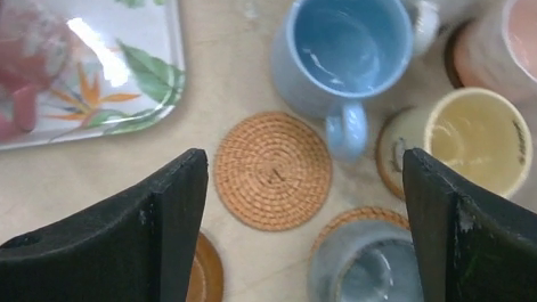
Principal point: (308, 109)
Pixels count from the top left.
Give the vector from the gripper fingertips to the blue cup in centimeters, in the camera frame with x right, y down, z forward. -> [3.3, -7.1, 24.8]
